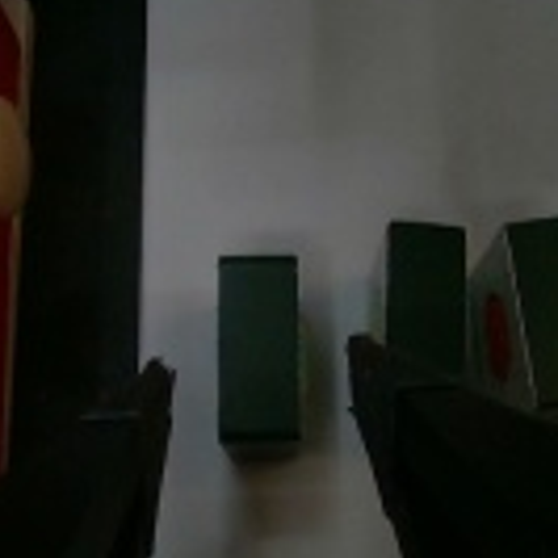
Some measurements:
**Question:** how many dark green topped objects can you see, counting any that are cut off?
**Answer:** there are three.

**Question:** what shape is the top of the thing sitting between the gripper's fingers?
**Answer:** it's a rectangle.

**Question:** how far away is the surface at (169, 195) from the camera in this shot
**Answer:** 214 millimeters

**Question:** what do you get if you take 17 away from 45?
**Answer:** twenty-eight

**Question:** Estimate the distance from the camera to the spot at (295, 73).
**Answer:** 223 millimeters

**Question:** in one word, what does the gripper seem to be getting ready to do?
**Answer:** grasping

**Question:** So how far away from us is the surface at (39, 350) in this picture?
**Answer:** 206 millimeters

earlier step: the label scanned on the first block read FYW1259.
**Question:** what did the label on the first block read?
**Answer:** it read FYW1259.

